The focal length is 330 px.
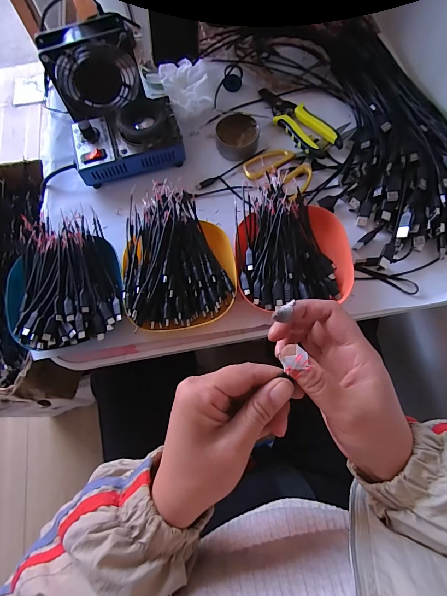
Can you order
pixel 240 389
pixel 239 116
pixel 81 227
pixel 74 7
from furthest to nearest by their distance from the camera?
pixel 74 7, pixel 239 116, pixel 81 227, pixel 240 389

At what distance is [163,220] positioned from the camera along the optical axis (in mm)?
403

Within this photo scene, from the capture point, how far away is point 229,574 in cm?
23.4

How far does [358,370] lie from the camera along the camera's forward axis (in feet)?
0.781

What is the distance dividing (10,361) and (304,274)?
1.871ft

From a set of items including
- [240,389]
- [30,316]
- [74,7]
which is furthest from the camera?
[74,7]

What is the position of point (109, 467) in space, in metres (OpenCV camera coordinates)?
(-0.091, 0.134, 0.263)

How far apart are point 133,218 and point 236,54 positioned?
0.333m

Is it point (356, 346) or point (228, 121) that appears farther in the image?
point (228, 121)

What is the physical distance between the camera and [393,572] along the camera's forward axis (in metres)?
0.206

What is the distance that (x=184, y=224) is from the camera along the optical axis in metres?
0.414

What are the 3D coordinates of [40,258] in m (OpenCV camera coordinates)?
(-0.223, -0.048, 0.405)

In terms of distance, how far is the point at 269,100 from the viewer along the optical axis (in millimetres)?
514

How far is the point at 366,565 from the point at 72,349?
1.124 feet

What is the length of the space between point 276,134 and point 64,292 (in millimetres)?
377

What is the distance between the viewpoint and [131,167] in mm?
470

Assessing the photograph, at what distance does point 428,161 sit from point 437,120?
3.17 inches

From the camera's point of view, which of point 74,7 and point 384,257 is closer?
point 384,257

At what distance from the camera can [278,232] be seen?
393 millimetres

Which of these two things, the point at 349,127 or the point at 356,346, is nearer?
the point at 356,346

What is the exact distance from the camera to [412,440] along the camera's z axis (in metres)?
0.238

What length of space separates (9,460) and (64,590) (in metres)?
0.783

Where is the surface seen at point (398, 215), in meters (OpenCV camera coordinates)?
(0.224, -0.106, 0.425)
